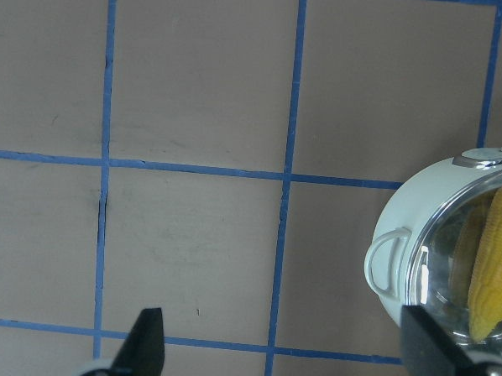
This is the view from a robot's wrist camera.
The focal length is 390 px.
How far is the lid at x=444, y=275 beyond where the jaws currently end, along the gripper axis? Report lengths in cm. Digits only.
30.8
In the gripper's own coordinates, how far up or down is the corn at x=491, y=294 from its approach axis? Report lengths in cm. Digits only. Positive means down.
+9.9
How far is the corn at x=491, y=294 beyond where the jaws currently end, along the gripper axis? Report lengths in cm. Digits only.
25.2
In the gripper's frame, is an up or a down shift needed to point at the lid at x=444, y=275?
down
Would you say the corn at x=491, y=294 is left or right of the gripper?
right
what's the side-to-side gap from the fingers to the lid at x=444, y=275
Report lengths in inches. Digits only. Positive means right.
+9.0
